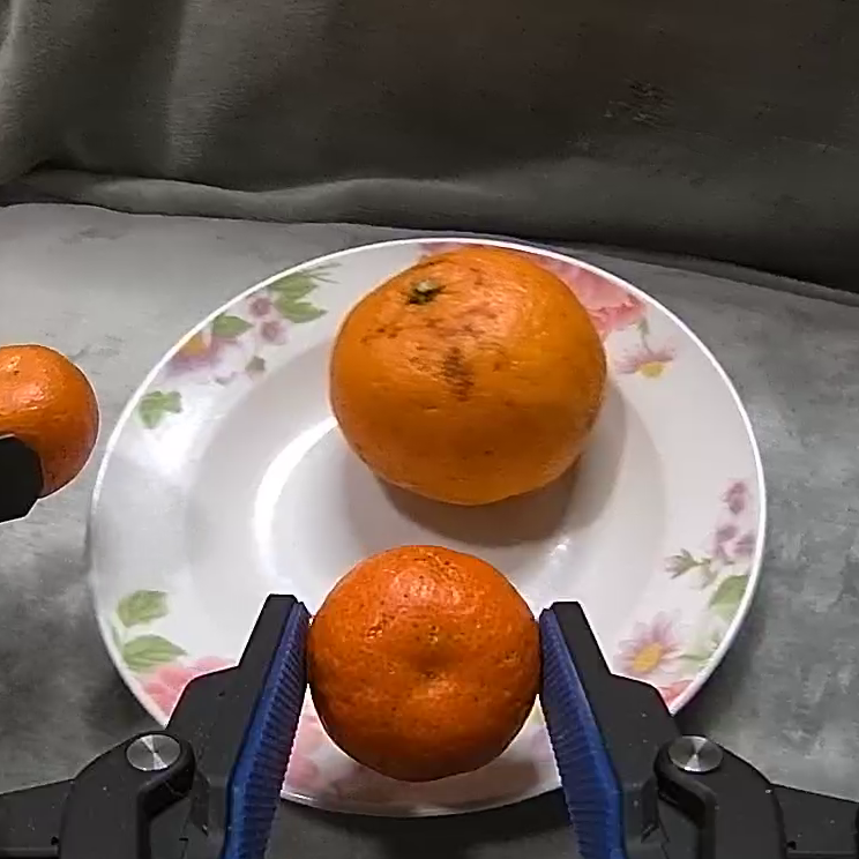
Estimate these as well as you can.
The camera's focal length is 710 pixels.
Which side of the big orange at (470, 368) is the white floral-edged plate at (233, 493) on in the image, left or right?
left

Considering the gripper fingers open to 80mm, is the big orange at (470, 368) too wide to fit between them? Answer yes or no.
No.

